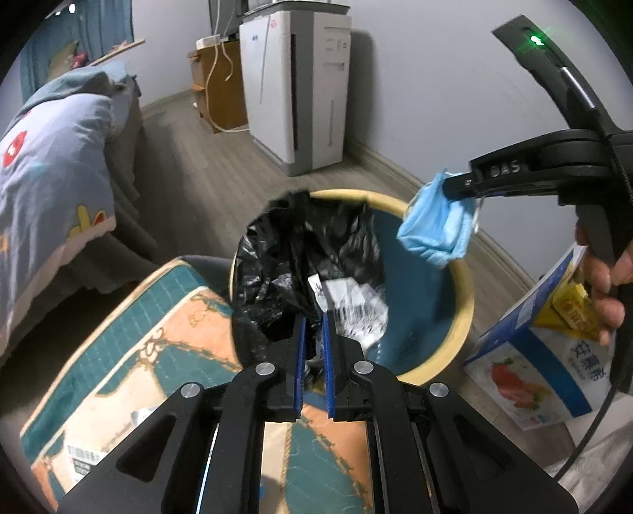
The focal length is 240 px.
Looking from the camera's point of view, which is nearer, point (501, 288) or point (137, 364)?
point (137, 364)

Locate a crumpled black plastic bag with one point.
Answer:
(293, 253)

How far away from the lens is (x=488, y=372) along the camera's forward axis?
35.1 centimetres

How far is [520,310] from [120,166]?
99.1 centimetres

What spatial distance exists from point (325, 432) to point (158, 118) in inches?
90.99

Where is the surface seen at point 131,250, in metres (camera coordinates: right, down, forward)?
(-0.380, -0.022, 0.394)

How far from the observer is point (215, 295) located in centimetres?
26.0

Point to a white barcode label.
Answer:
[356,305]

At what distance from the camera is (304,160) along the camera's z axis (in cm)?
78.0

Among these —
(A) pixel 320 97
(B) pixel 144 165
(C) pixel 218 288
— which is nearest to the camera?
(C) pixel 218 288

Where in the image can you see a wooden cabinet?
(222, 91)

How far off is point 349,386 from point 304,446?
0.492ft

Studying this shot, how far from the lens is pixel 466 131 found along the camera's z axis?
463mm

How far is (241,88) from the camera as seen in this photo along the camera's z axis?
3.107 ft

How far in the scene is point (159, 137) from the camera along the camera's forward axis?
3.818 feet

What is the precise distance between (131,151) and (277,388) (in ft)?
3.569

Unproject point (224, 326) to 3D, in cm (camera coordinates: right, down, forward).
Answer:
(-9.4, 6.6, 23.0)

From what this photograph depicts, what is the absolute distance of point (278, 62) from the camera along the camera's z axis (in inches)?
19.74

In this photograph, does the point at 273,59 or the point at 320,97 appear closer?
the point at 273,59

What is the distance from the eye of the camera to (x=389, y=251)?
1.135ft
